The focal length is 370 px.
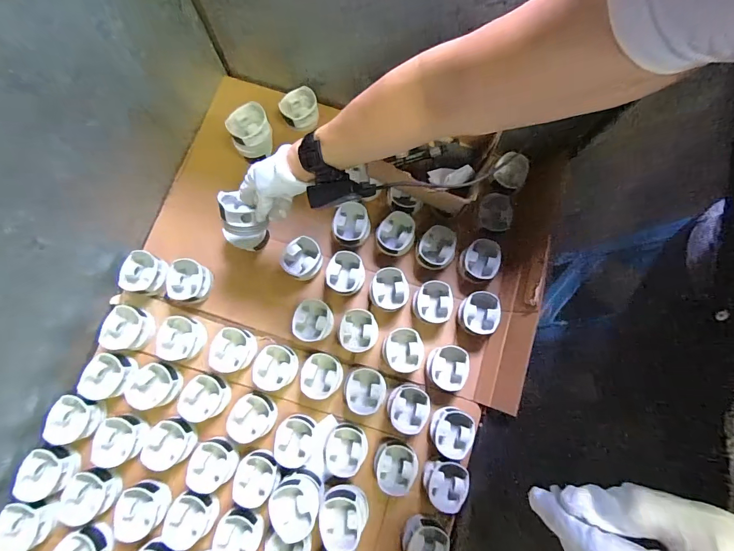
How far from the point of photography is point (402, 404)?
64.4cm

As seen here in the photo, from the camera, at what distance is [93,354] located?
0.65 meters

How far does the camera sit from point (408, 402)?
658 mm

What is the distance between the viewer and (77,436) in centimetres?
61.6

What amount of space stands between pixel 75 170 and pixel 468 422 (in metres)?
0.75

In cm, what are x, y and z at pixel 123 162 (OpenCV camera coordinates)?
(-42.0, -19.6, 63.8)

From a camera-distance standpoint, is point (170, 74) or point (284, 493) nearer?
point (284, 493)

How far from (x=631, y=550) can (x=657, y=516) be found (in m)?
0.03

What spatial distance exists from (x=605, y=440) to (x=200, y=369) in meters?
0.68

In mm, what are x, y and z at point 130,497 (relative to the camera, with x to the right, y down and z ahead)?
(-390, 367, 608)

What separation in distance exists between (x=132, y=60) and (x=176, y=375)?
0.52m

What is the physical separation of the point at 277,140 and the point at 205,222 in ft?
0.77

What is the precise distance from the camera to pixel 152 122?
0.67 metres

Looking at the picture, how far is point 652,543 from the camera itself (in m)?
0.21

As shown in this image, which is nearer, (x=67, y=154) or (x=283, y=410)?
(x=67, y=154)

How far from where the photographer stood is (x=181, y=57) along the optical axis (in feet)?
2.23

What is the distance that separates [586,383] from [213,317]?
0.65 meters

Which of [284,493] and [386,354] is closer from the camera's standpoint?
[284,493]

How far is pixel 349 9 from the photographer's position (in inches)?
21.98

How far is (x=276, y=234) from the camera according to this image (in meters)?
0.72

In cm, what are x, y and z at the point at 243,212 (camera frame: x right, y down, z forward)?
(-19.4, -9.8, 57.7)
